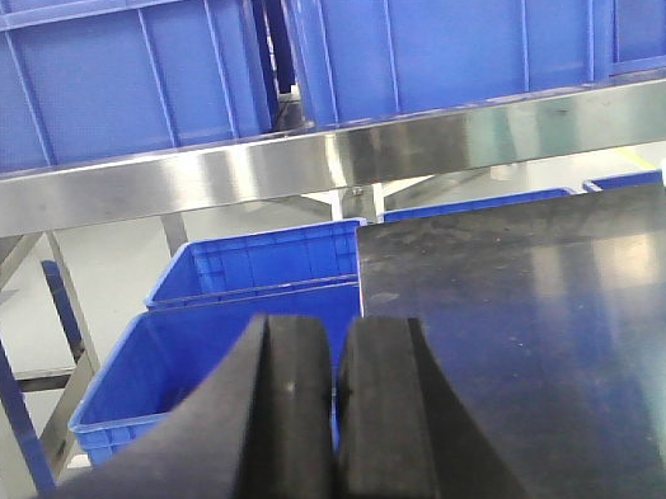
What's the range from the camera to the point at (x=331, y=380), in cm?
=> Around 10.4 cm.
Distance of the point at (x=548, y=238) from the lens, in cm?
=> Roughly 55.8 cm.
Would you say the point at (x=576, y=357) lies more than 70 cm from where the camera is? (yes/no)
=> no
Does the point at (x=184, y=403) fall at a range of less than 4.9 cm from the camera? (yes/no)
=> no
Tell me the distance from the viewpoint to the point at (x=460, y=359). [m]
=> Close to 0.397 m.
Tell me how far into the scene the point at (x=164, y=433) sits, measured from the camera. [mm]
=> That's 78 mm.
